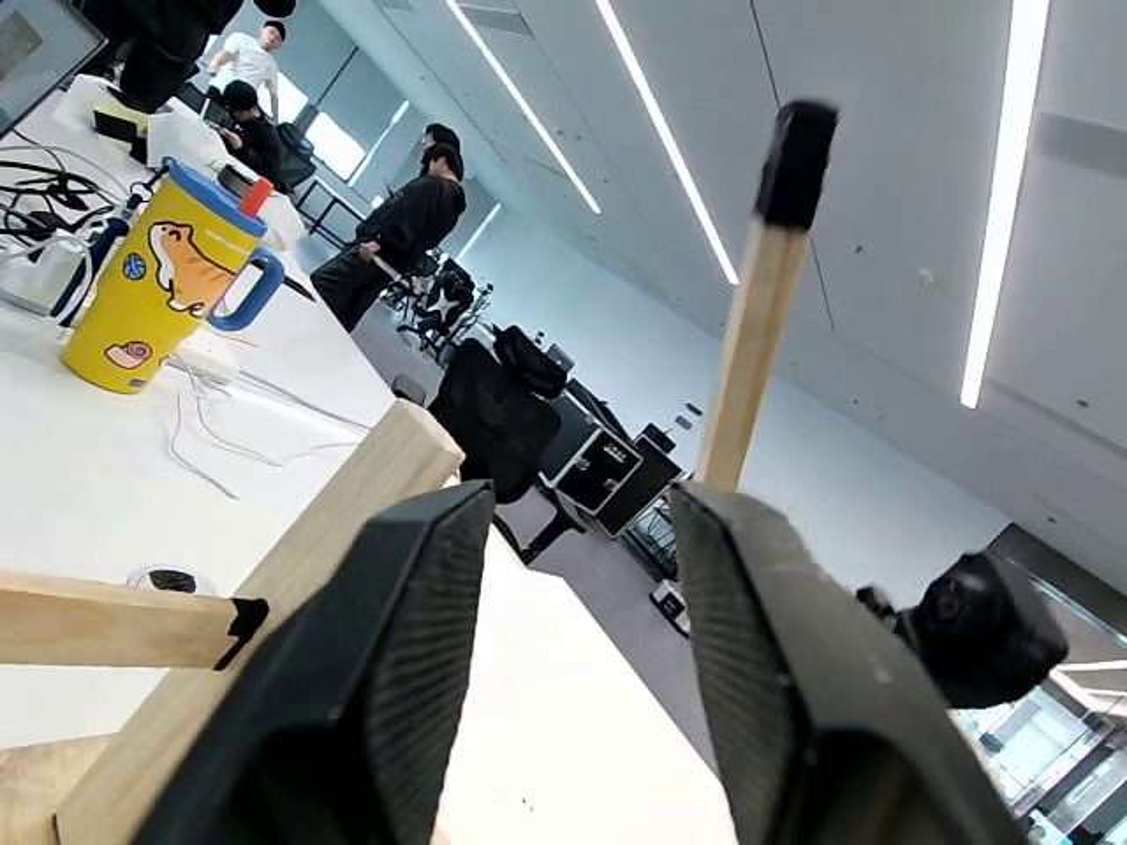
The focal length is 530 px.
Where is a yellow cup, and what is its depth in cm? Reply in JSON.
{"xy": [194, 242], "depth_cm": 47.3}
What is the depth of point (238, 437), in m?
0.59
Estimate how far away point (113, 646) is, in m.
0.17
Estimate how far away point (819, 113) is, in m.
0.11
